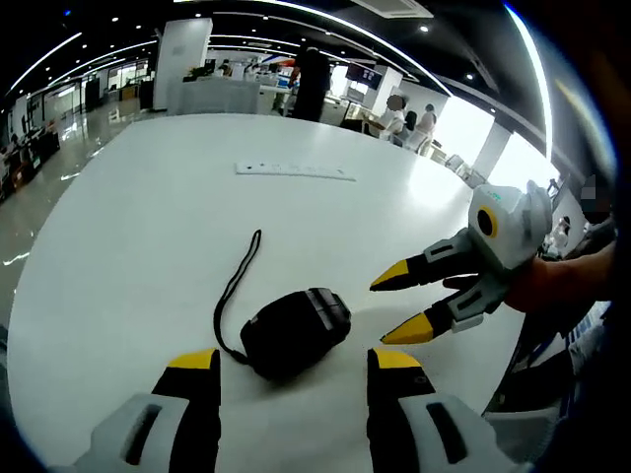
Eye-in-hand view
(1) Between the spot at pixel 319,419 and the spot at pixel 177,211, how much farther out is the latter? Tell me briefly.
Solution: It's 128 millimeters deeper.
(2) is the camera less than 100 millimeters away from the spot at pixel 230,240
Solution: No
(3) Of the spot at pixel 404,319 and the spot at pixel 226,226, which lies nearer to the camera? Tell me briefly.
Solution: The spot at pixel 404,319 is closer to the camera.
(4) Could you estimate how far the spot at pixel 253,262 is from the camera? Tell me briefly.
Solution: Estimated at 247 millimeters.
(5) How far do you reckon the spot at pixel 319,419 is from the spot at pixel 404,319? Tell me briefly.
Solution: The distance is about 161 millimeters.
